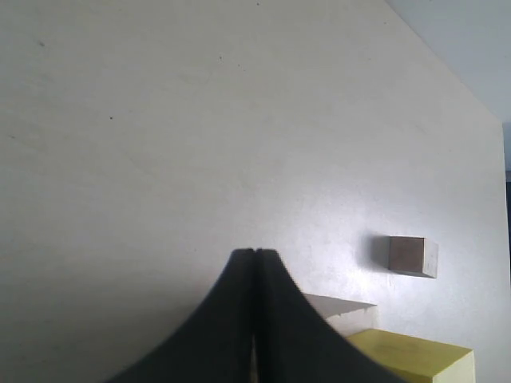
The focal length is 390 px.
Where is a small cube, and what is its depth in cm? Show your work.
Pixel: (413, 254)
Opposite edges: (390, 254), (437, 258)
Size in the image = √((437 − 390)² + (258 − 254)²) = 47 px
Real size ≈ 5.3 cm
Depth = focal length × real size ÷ size in the image = 390 × 5.3 ÷ 47 = 44.0 cm
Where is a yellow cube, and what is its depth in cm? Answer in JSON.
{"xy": [421, 361], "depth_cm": 19.3}
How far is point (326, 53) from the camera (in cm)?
39.7
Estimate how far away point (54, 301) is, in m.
0.193
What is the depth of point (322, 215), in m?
0.368
